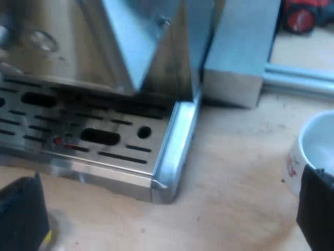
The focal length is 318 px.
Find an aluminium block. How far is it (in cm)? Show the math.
Position in the image: (237, 53)
Endpoints: (212, 41), (269, 56)
Span in pixels = sqrt((269 - 212)**2 + (56 - 41)**2) = 59 px
True span ~ 7.9 cm
Depth = focal length * true span / span in pixels = 318 * 7.9 / 59 = 42.6 cm
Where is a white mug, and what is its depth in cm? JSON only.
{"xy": [312, 146], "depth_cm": 41.5}
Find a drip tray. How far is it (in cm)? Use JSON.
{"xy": [83, 143], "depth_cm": 41.6}
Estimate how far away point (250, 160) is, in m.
0.43
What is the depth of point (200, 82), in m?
0.43
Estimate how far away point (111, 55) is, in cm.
24.8
